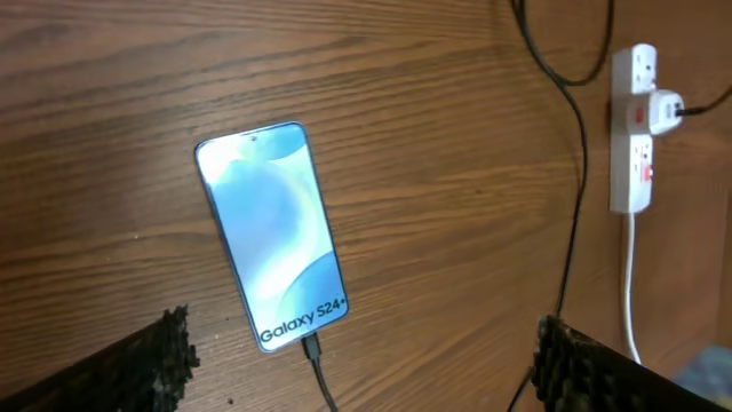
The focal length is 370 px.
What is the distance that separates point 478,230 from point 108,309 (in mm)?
314

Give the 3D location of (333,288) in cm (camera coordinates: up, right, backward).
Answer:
(-6.5, -2.6, -29.2)

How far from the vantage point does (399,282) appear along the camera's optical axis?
33.5 cm

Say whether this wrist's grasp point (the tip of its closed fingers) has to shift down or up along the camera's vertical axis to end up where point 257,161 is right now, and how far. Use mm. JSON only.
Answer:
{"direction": "up", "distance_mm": 64}

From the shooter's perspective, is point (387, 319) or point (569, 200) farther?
point (569, 200)

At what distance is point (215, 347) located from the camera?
0.859ft

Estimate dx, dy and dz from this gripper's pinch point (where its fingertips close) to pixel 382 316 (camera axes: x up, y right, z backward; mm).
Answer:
(-64, 15, -235)

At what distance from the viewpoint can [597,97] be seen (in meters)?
0.450

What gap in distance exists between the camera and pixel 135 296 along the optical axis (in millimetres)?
233

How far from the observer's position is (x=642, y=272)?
0.563 metres

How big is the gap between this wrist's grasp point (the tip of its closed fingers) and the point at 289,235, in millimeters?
184

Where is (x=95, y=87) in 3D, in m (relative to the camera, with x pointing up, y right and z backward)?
(0.068, -0.156, -0.211)

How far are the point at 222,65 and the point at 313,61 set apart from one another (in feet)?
0.212

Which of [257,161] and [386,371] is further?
[386,371]

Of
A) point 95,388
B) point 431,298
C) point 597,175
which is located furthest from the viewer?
point 597,175

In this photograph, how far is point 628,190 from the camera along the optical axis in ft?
1.545

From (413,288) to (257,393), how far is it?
15.6 cm

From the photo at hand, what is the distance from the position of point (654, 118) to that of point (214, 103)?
0.468m

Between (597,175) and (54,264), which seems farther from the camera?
(597,175)

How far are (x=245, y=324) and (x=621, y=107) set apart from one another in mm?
488

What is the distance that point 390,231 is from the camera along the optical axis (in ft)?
1.060

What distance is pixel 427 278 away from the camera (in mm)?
351

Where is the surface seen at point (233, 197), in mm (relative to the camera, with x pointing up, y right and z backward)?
(6, -89, -248)

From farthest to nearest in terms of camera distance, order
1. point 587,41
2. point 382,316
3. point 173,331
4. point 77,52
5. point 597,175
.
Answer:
point 597,175, point 587,41, point 382,316, point 77,52, point 173,331

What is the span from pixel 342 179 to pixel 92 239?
16.8 cm

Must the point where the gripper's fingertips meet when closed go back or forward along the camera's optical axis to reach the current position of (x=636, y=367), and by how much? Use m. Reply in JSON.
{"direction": "back", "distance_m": 0.026}

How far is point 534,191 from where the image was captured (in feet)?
1.353
